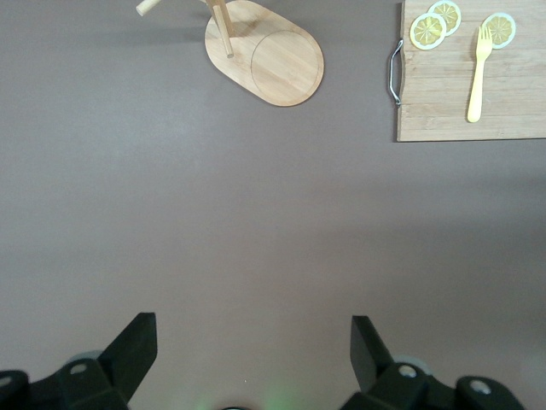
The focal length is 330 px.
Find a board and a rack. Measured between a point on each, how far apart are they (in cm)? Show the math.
Board: pixel (444, 102), depth ≈ 58.8 cm
Rack: pixel (273, 61), depth ≈ 57.8 cm
Difference across the image ≈ 31.3 cm
Depth difference = 58.8 - 57.8 = 1.0 cm
Straight-line distance = √(difference across the image² + depth difference²) = √(31.3² + 1.0²) = 31.3 cm
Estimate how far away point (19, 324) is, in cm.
66.5
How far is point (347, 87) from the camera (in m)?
0.598
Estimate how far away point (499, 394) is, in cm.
9.3
